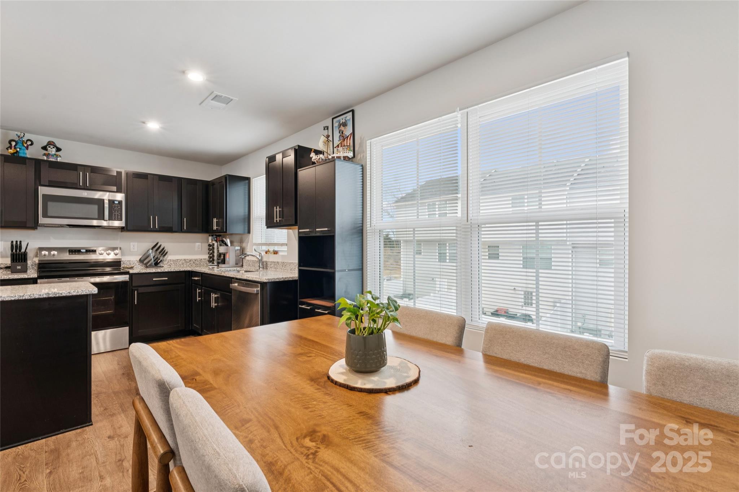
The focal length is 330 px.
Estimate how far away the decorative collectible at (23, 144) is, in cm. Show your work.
Edge pixels: (22, 132), (22, 156)
Real size ≈ 26.8 cm
Size in the image = 156 - 132 = 24 px
Depth = focal length · real size / size in the image = 330 · 26.8 / 24 = 368.5 cm
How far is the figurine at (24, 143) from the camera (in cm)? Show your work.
Edge pixels: (23, 132), (23, 156)
Real size ≈ 26.4 cm
Size in the image = 156 - 132 = 24 px
Depth = focal length · real size / size in the image = 330 · 26.4 / 24 = 363.0 cm
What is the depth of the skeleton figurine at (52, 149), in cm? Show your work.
Edge pixels: (41, 148), (61, 148)
Real size ≈ 23.5 cm
Size in the image = 61 - 41 = 20 px
Depth = focal length · real size / size in the image = 330 · 23.5 / 20 = 387.8 cm
